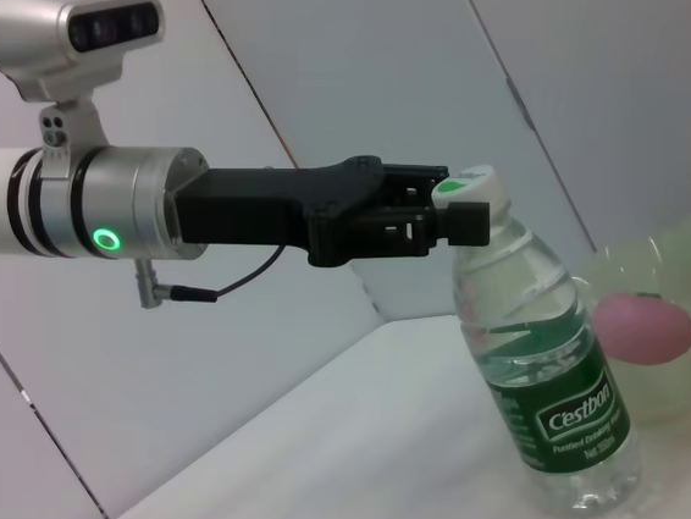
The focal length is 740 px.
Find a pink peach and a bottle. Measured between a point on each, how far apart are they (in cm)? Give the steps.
Pink peach: pixel (646, 330), depth ≈ 46.1 cm
Bottle: pixel (551, 390), depth ≈ 36.0 cm
Offset in the image plane ≈ 8.4 cm
Depth offset = 46.1 - 36.0 = 10.1 cm
Distance = √(offset in the image plane² + depth offset²) = √(8.4² + 10.1²) = 13.1 cm
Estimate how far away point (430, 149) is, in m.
0.738
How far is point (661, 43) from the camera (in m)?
0.503
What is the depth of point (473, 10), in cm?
60.7
